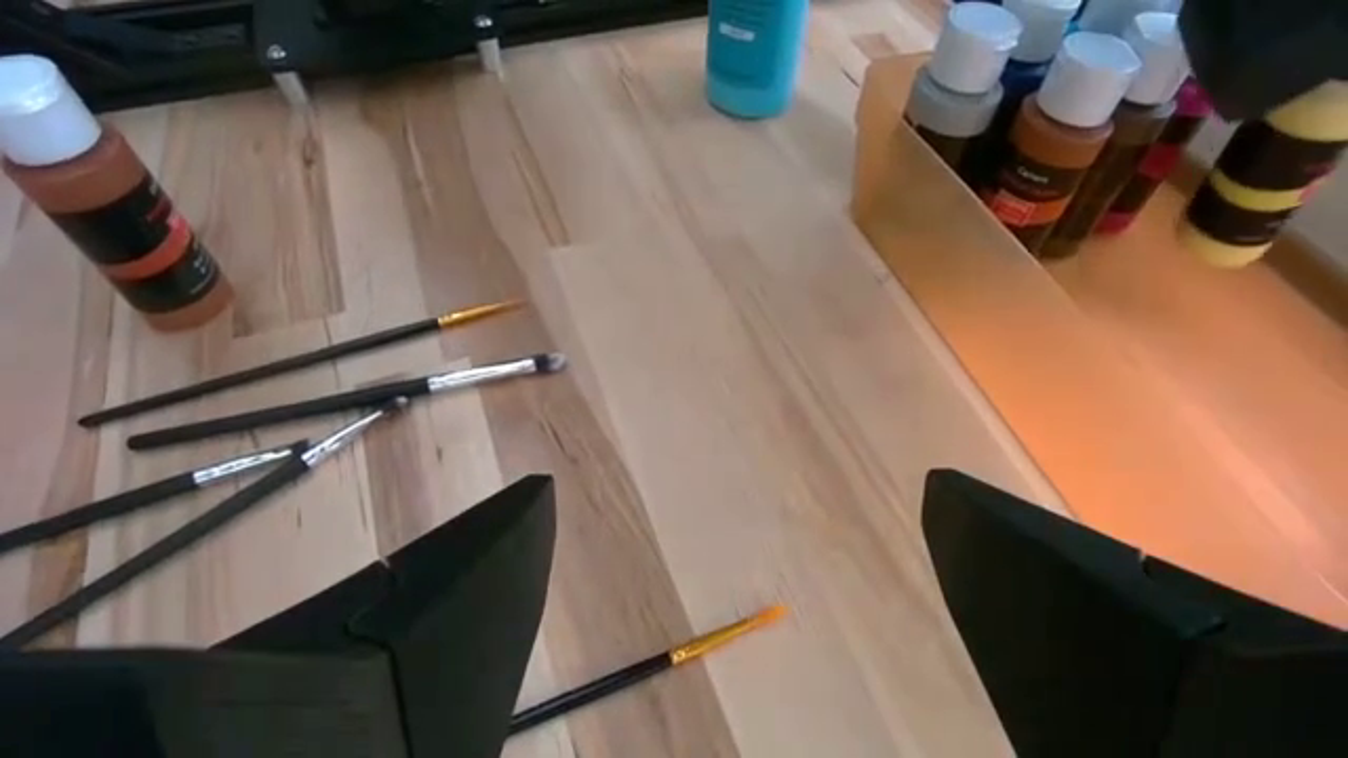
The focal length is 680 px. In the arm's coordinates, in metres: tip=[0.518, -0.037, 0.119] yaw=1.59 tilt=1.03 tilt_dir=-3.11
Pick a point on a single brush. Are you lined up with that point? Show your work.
Single brush: at (641, 672)
Going straight down, the gripper lands at: (731, 692)
Offset right in the image ≈ -0.027 m
Offset up in the image ≈ 0.006 m
Image right, in the arm's axes = (cos(yaw), sin(yaw)) = (cos(1.59), sin(1.59)) = (-0.019, 1.000)
Image up, in the arm's axes = (-sin(yaw), cos(yaw)) = (-1.000, -0.019)
Move = offset right × image right + offset up × image up = -0.027 × (-0.019, 1.000) + 0.006 × (-1.000, -0.019) = (-0.005, -0.027) m
Target = tip + move = (0.518, -0.037) + (-0.005, -0.027) = (0.513, -0.064) m
Distance to move = √((-0.005)² + (-0.027)²) = 0.027 m
Lined up (within 0.02 m)? 0.027 ≥ 0.02, so no
